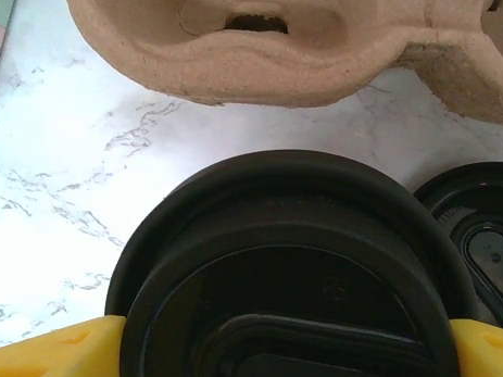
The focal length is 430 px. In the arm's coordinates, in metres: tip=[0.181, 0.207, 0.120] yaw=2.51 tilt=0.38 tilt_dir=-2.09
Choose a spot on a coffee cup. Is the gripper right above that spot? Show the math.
Coffee cup: pixel (284, 272)
Going straight down, the gripper lands at: (285, 338)
Gap right in the picture ≈ 0.000 m
Gap up in the picture ≈ 0.017 m
Picture right, in the arm's axes = (cos(yaw), sin(yaw)) = (cos(2.51), sin(2.51)) = (-0.807, 0.590)
Picture up, in the arm's axes = (-sin(yaw), cos(yaw)) = (-0.590, -0.807)
Move = gap right × picture right + gap up × picture up = 0.000 × (-0.807, 0.590) + 0.017 × (-0.590, -0.807) = (-0.010, -0.014) m
Goal = tip + move = (0.181, 0.207) + (-0.010, -0.014) = (0.171, 0.193) m
Distance to move = √((-0.010)² + (-0.014)²) = 0.017 m
Lined up (within 0.02 m)? 0.017 < 0.02, so yes
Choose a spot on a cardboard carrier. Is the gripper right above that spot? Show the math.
Cardboard carrier: pixel (296, 30)
Going straight down, the gripper lands at: (285, 338)
Gap right in the picture ≈ 0.000 m
Gap up in the picture ≈ 0.083 m
Picture right, in the arm's axes = (cos(yaw), sin(yaw)) = (cos(2.51), sin(2.51)) = (-0.807, 0.590)
Picture up, in the arm's axes = (-sin(yaw), cos(yaw)) = (-0.590, -0.807)
Move = gap right × picture right + gap up × picture up = 0.000 × (-0.807, 0.590) + 0.083 × (-0.590, -0.807) = (-0.049, -0.067) m
Goal = tip + move = (0.181, 0.207) + (-0.049, -0.067) = (0.132, 0.140) m
Distance to move = √((-0.049)² + (-0.067)²) = 0.083 m
Lined up (within 0.02 m)? 0.083 ≥ 0.02, so no
